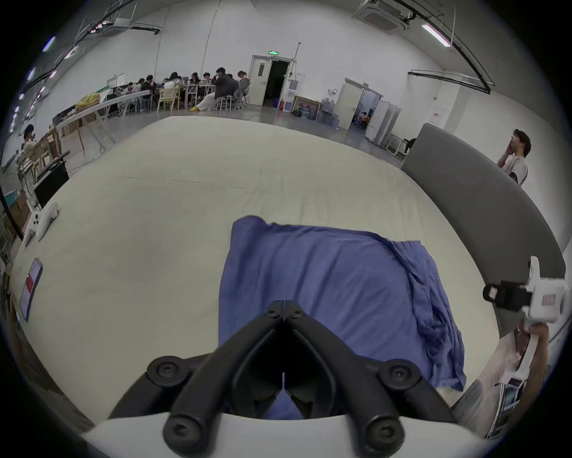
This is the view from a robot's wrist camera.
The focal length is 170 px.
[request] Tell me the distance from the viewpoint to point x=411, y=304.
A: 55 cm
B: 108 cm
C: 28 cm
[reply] C
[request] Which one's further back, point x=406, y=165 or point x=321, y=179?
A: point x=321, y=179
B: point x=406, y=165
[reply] B
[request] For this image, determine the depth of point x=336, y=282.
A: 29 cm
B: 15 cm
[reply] A
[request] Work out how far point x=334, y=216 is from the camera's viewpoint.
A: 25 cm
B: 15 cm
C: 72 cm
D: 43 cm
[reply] D
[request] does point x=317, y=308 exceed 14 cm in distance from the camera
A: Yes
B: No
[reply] A
